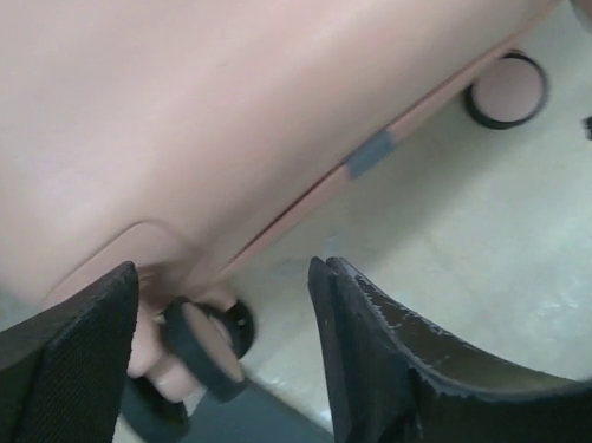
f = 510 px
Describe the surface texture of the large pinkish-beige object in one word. Smooth
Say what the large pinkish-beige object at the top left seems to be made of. It seems to be made of smooth plastic.
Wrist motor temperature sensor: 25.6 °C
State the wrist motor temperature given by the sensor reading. The wrist motor temperature is 25.6 °C.
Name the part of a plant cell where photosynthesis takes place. The chloroplast
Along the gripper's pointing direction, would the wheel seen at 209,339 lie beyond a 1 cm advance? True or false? true
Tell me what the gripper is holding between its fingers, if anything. The gripper doesn't appear to be holding anything.
